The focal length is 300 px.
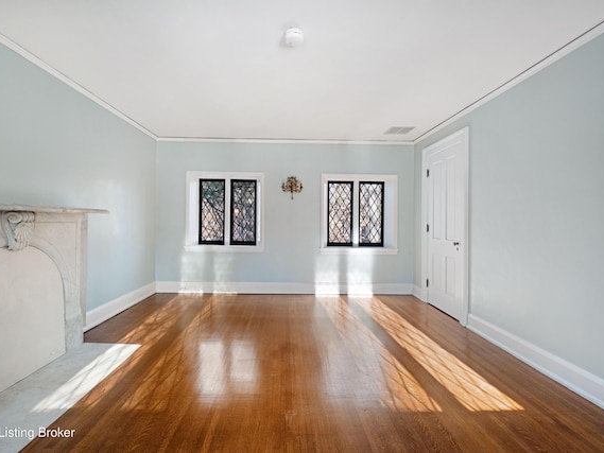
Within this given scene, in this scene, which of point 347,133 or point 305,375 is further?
point 347,133

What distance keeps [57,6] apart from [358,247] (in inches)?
176

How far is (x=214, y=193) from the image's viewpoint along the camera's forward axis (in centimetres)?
520

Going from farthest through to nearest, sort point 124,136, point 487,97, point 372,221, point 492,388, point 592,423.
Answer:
point 372,221 → point 124,136 → point 487,97 → point 492,388 → point 592,423

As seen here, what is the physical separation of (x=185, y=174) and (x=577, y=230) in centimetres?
488

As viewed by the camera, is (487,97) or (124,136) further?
(124,136)

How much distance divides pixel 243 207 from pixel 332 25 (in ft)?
11.4

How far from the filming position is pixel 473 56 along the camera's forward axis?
2531 mm

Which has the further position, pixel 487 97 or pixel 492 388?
pixel 487 97

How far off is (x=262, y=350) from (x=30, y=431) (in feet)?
5.41

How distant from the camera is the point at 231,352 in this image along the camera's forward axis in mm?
2782

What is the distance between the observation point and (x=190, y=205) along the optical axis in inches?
198

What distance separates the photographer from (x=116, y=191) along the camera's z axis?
3.83 m

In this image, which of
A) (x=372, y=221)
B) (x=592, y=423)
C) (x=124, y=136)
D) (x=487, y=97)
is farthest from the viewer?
(x=372, y=221)

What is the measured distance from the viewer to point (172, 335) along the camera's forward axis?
3.15m

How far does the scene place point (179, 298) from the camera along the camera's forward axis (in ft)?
15.1

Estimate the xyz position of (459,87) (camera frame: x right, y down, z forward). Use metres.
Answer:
(1.57, -1.40, 3.10)

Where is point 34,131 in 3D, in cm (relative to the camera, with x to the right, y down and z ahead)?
(-233, -83, 259)

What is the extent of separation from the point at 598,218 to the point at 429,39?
174cm

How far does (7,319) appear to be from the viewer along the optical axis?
7.04ft

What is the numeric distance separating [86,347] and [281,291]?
280 cm

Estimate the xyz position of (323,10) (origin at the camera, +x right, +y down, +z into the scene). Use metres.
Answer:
(0.13, -1.40, 1.97)

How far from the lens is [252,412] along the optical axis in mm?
1927
